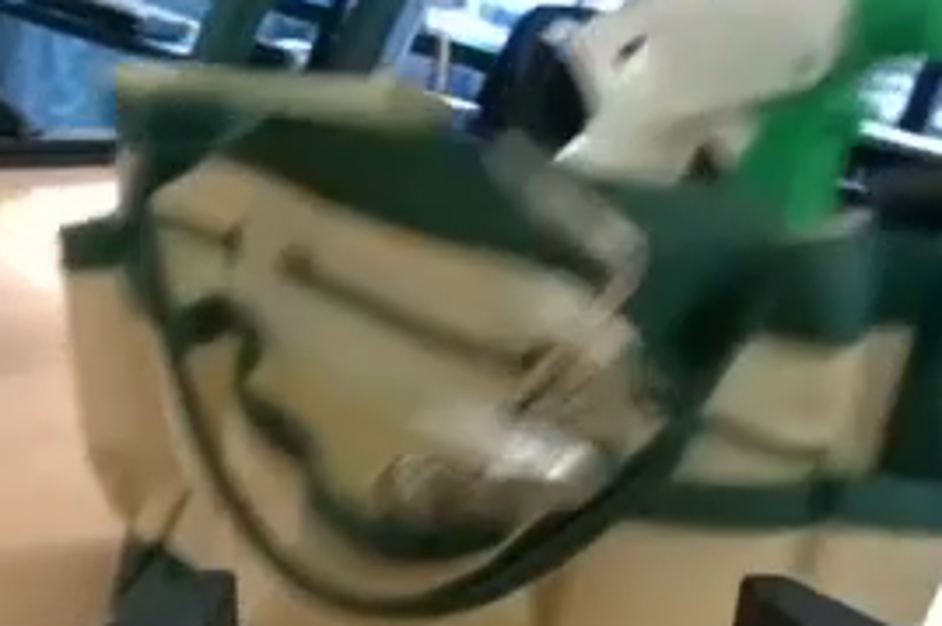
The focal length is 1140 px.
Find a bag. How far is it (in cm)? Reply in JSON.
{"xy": [348, 274], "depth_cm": 21.8}
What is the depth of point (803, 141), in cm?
19.3
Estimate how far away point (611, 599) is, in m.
0.209
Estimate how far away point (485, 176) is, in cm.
19.7
